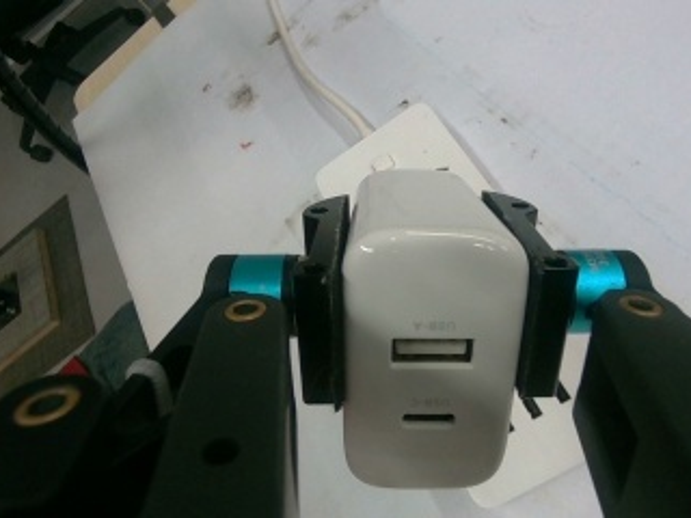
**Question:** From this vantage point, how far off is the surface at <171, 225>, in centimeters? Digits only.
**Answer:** 39.6

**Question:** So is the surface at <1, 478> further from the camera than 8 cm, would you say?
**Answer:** No

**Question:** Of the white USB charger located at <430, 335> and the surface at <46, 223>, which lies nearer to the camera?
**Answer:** white USB charger located at <430, 335>

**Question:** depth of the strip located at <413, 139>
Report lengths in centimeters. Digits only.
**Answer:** 28.2

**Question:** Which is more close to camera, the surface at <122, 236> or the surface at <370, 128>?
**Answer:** surface at <370, 128>

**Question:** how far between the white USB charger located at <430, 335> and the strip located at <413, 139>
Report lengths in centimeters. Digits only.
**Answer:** 21.8

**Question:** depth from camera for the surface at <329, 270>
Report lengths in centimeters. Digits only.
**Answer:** 8.3

